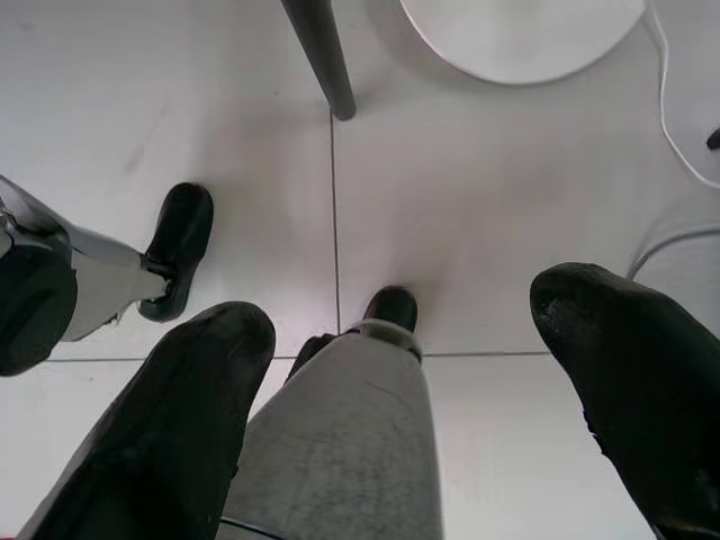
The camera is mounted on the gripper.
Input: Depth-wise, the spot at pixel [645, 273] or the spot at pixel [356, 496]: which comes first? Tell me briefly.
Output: Should be the spot at pixel [356, 496].
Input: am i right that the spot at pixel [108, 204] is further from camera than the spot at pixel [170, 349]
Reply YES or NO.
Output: YES.
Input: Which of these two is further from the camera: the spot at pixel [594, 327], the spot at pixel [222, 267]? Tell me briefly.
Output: Looks like the spot at pixel [222, 267].
